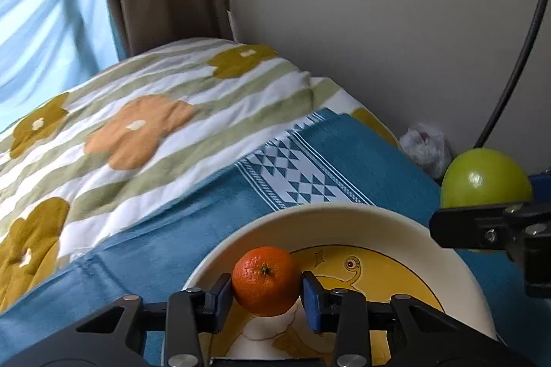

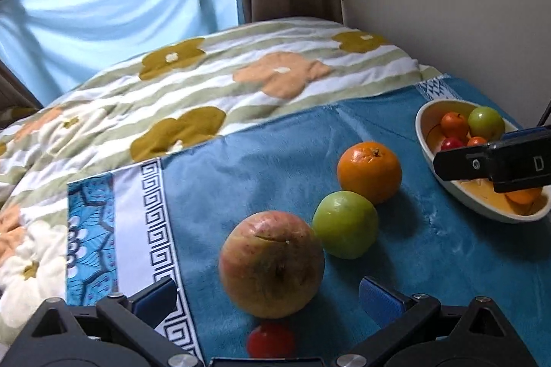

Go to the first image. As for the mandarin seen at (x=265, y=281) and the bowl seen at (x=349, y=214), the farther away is the bowl.
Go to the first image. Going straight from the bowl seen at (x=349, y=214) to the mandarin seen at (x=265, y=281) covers 0.093 m.
